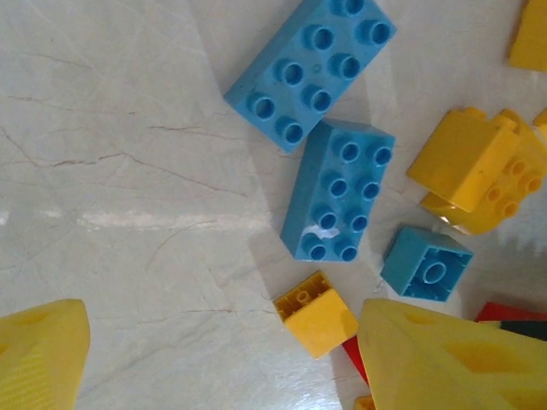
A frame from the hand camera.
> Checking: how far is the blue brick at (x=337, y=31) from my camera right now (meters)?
0.144 m
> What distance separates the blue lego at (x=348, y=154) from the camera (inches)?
6.5 in
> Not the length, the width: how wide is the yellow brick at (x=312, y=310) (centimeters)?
3.0 cm
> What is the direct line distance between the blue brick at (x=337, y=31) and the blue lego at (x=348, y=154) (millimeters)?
50 mm
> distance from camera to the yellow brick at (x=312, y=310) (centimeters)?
19.9 cm
